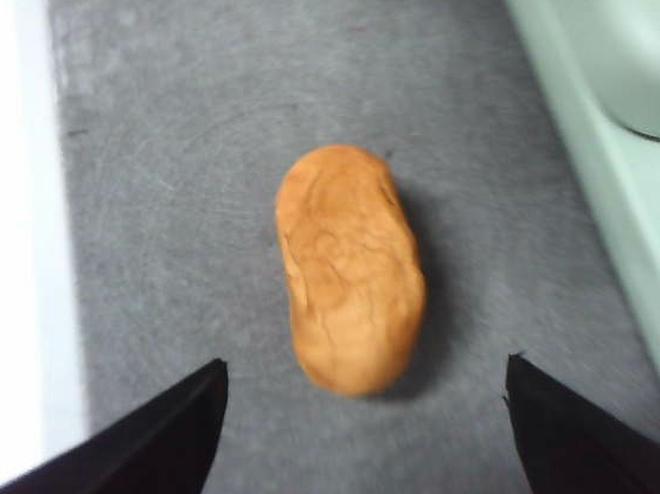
The span of the potato @ (x=348, y=265) along its longest direction is 9.0 cm.
A grasp on the potato @ (x=348, y=265) requires a jaw opening of about 4.6 cm.
In camera coordinates, the potato @ (x=348, y=265) has a depth of 18.0 cm.
